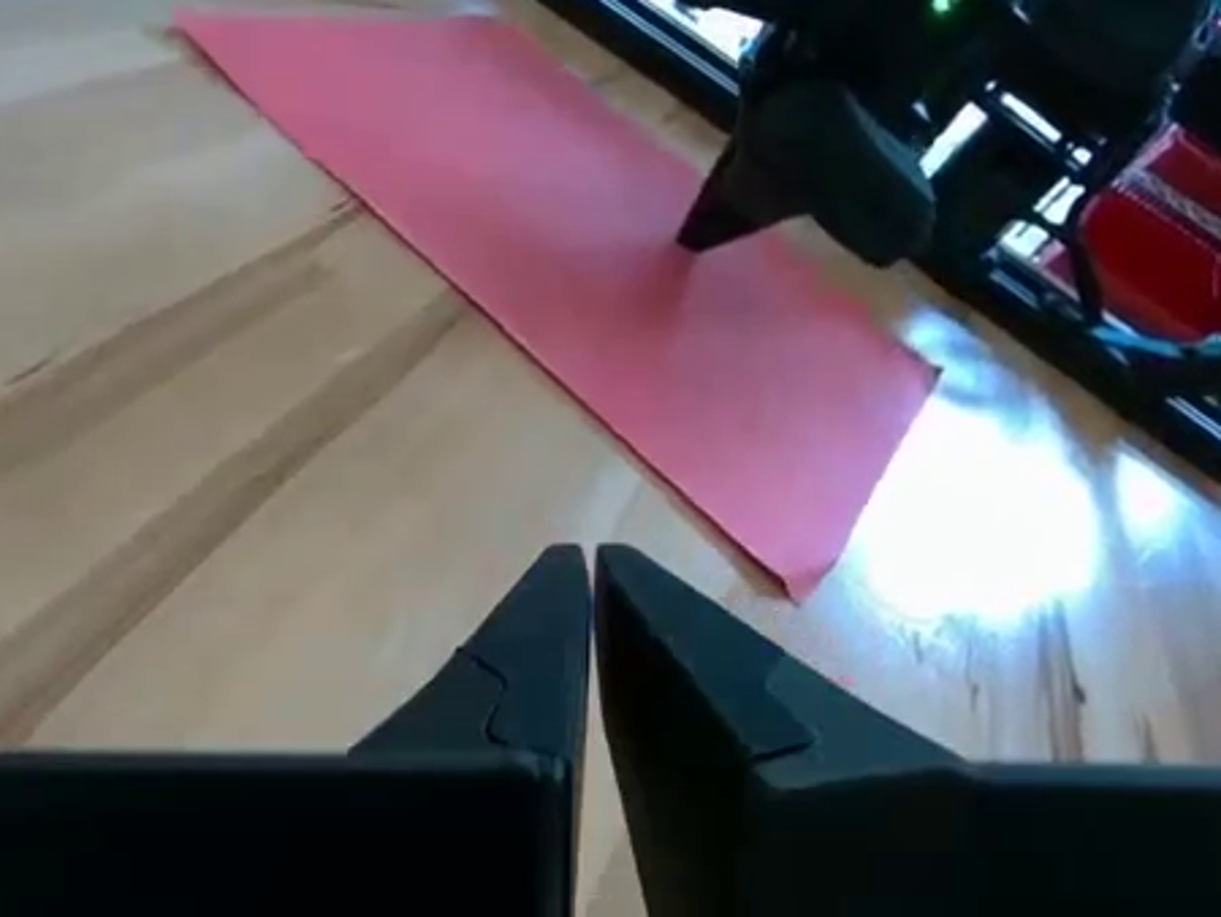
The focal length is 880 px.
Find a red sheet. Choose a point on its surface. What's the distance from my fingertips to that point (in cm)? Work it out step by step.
Where the fingertips would meet: at (566, 591), depth ≈ 11.0 cm
Red sheet: at (728, 362), depth ≈ 34.3 cm
Ahead = object depth - fingertip depth = 34.3 - 11.0 = 23.3 cm
Right of the fingertips ≈ 8.5 cm
Down from the fingertips ≈ -4.8 cm
Distance = √(ahead² + right² + down²) = √(23.3² + 8.5² + (-4.8)²) = 25.3 cm
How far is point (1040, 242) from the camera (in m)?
0.532
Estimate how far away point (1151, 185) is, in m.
1.908
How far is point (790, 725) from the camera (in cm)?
6.3
